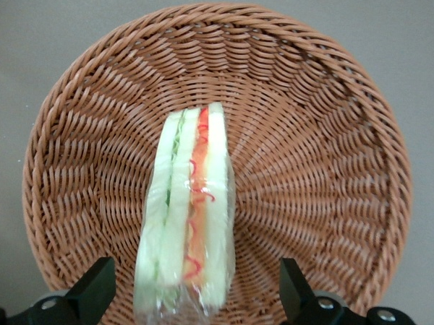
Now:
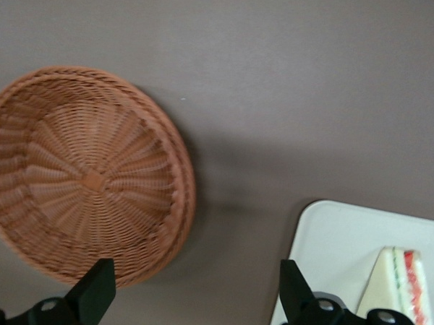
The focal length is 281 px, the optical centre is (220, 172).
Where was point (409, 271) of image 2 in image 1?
out of view
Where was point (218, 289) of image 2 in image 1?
out of view
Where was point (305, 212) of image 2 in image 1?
out of view
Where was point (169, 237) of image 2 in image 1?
out of view
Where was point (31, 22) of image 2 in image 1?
out of view
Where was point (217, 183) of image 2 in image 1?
hidden
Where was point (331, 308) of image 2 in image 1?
on the gripper
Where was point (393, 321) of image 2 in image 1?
on the gripper
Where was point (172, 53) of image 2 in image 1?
[399, 65]
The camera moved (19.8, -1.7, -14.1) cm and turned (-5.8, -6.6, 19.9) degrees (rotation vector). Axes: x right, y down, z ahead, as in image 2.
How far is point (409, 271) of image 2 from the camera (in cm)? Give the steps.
Same point in image 1: out of view, so can't triangulate
Depth by eye ≈ 37.1 cm
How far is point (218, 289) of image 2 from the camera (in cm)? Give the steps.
Same point in image 1: out of view, so can't triangulate
Depth by eye ≈ 43.2 cm
